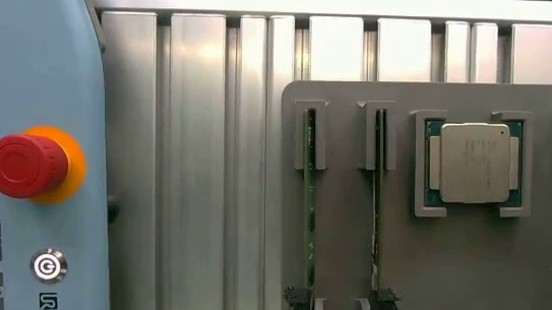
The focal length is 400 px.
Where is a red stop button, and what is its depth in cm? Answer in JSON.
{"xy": [35, 165], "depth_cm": 17.3}
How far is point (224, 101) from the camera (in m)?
0.232
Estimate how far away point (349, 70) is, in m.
0.232
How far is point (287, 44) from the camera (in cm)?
23.2
